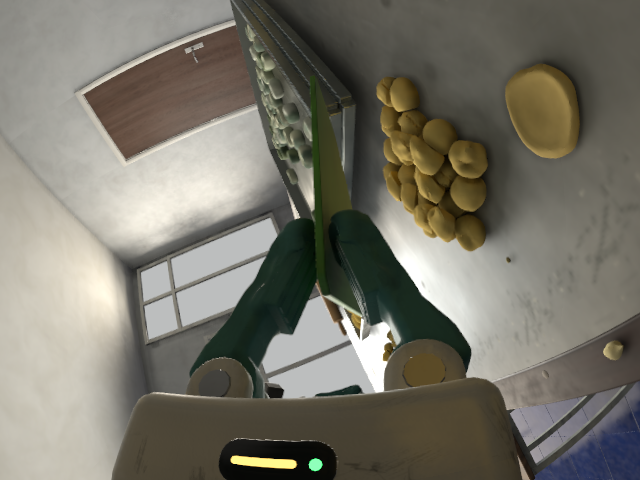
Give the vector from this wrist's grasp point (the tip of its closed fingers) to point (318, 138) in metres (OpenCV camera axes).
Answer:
(-0.004, -0.042, 0.005)

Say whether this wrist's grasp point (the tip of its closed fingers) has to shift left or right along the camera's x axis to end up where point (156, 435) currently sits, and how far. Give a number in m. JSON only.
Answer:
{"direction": "left", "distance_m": 0.034}

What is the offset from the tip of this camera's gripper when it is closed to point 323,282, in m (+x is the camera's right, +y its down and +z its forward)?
(-0.002, 0.015, -0.025)

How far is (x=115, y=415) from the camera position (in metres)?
2.05

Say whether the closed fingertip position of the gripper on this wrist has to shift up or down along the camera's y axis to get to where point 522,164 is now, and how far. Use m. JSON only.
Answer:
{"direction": "up", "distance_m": 0.044}

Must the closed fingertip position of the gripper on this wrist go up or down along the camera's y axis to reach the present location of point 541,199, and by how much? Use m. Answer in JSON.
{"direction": "up", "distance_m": 0.023}

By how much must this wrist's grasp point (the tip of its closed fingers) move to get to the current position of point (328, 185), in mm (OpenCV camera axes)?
(0, -22, 11)

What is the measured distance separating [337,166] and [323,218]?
0.276 ft

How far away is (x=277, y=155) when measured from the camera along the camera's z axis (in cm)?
97.5

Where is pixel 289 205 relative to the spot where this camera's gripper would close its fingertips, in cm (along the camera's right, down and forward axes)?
(-38.5, -43.0, 376.4)

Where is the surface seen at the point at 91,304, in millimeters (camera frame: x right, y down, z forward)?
(-2237, 632, 2455)

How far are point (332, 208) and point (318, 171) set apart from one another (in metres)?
0.02

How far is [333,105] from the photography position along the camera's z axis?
315mm

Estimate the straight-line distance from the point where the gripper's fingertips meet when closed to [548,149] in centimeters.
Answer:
12.4

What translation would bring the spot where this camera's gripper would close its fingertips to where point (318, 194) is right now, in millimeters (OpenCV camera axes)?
(-4, -15, -10)

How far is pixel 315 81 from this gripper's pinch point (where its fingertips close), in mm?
89

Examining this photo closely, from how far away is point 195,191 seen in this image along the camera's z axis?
3154mm

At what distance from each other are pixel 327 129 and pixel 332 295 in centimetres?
10.2

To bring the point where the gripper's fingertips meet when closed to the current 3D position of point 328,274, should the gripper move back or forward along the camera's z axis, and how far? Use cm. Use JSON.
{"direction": "back", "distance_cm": 2.2}

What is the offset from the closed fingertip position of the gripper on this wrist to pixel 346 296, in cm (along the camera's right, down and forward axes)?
(0.8, 2.6, 1.1)
